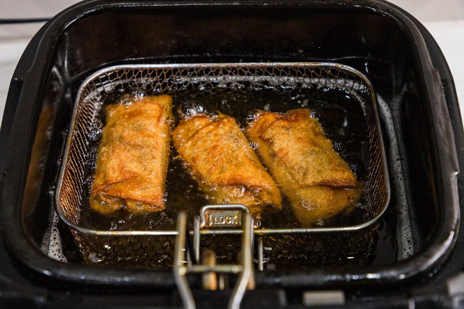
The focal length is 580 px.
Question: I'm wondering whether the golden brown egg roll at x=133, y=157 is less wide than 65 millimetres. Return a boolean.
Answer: true

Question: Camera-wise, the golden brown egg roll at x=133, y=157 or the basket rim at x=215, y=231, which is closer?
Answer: The nearer one is the basket rim.

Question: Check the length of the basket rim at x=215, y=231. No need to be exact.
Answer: Maybe 198 millimetres.

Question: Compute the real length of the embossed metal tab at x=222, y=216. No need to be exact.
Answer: Probably 27 millimetres.

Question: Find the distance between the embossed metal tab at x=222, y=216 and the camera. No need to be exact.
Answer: About 333 millimetres from the camera.

